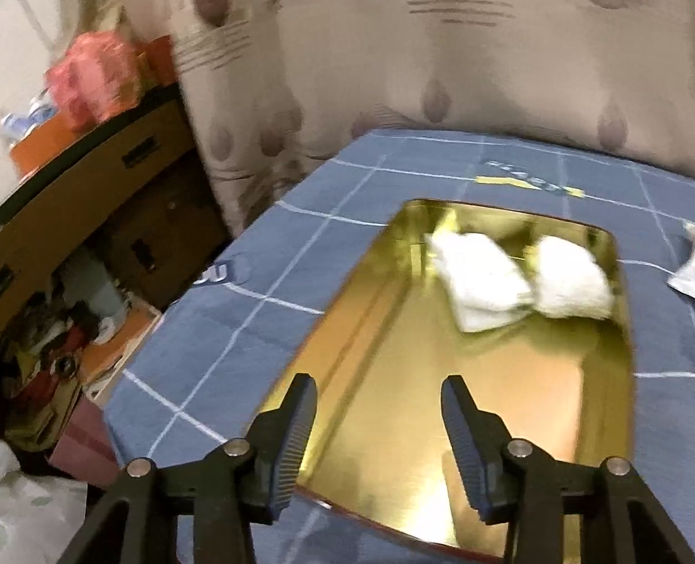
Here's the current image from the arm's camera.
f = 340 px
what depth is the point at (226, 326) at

Around 27.4cm.

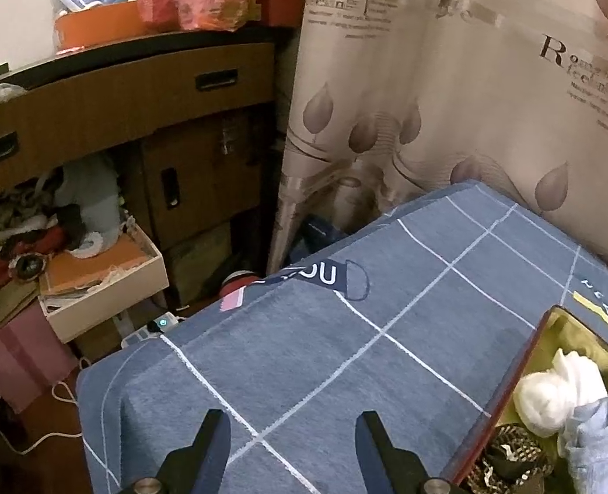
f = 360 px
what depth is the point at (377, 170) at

Around 71.3cm.

